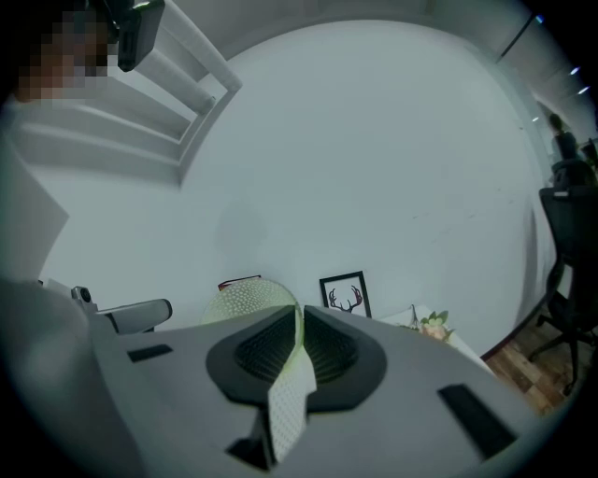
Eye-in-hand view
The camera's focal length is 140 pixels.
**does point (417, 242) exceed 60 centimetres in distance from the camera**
No

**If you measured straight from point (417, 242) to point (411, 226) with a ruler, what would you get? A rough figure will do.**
6 centimetres

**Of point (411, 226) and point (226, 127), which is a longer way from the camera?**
Point (226, 127)

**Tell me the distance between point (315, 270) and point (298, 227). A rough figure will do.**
16 centimetres

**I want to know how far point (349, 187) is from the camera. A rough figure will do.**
45 centimetres

